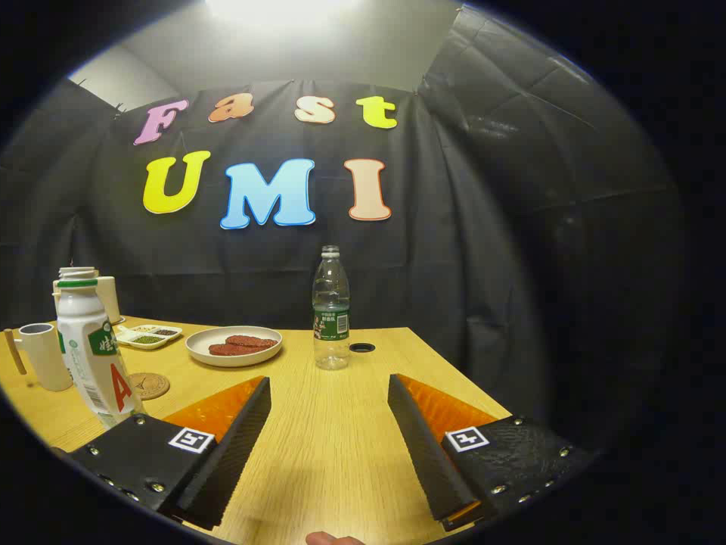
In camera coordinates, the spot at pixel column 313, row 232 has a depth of 75.6cm.
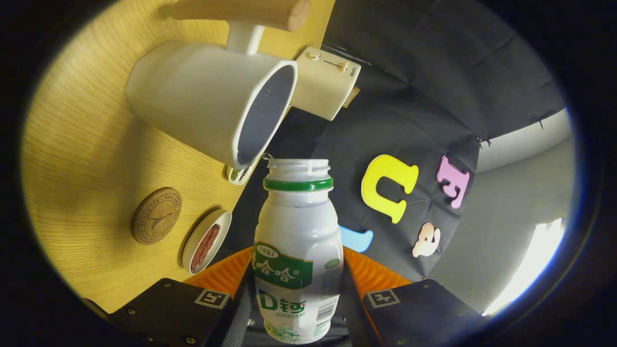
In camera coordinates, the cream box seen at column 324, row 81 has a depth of 40.2cm.
